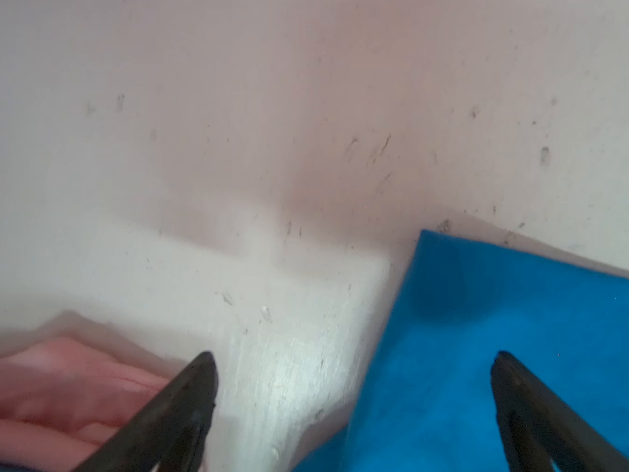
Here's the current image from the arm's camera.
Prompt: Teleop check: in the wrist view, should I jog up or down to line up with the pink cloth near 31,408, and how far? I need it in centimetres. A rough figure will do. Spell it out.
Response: Five centimetres down.

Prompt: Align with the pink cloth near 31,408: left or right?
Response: Left.

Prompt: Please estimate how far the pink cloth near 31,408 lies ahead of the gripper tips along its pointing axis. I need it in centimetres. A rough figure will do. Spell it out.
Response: Two centimetres.

